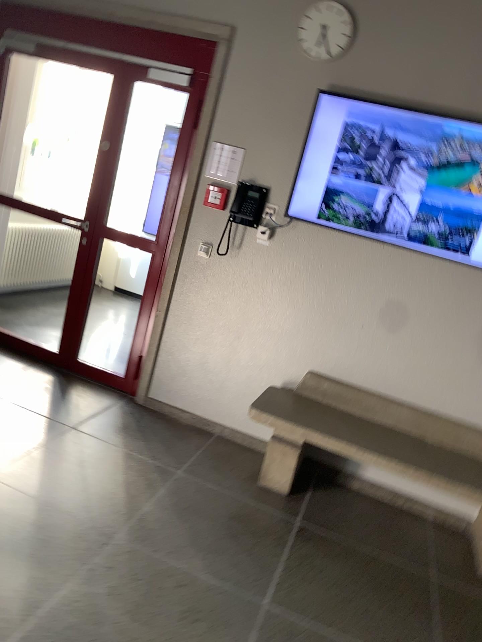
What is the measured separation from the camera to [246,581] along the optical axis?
7.38 ft

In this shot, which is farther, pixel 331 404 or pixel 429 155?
pixel 331 404

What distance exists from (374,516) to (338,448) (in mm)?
599

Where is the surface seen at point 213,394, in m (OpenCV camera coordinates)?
(-0.19, 0.49, 3.54)

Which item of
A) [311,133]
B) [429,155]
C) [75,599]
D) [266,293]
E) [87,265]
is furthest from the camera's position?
[87,265]

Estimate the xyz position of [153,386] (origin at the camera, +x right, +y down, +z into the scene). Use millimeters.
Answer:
(-605, 457, 3654)

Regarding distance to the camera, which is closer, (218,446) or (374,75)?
(374,75)

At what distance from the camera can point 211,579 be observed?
2.21 meters

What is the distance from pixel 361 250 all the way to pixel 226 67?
138 centimetres

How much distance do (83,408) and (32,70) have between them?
9.16 ft

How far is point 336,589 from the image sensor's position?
2.37 m

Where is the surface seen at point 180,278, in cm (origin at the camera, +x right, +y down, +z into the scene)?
(-40, -27, 351)

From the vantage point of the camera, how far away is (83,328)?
4113 mm

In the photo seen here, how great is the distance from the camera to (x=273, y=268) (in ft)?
10.9

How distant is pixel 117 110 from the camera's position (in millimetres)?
3527

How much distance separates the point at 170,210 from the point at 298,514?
1.99 metres

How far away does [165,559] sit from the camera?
2.25m

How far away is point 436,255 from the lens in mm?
2963

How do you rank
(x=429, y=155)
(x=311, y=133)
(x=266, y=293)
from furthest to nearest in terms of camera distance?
(x=266, y=293), (x=311, y=133), (x=429, y=155)

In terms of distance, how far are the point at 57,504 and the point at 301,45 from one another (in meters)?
2.76

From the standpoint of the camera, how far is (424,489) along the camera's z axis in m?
2.70

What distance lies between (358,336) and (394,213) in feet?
2.44

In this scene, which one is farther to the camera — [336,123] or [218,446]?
[218,446]
